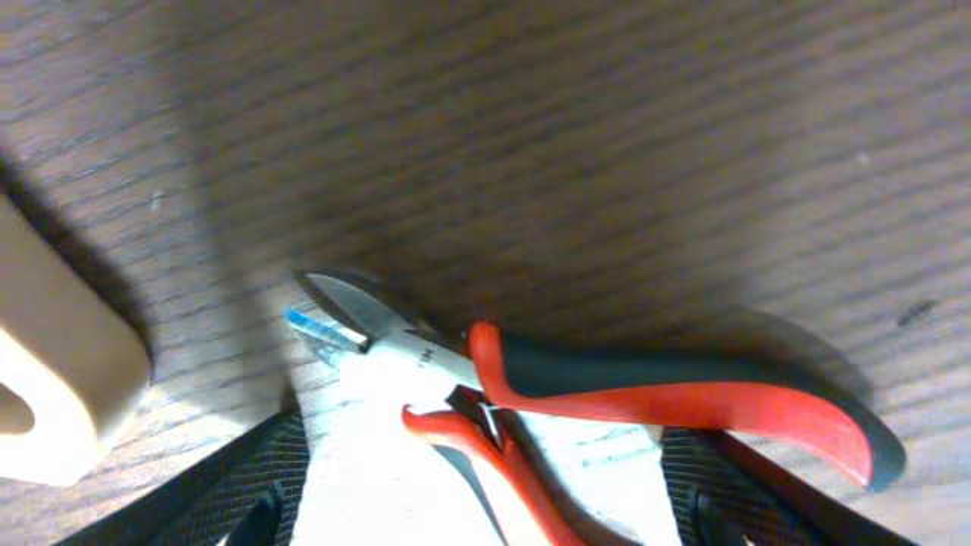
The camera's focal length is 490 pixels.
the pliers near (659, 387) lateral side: right
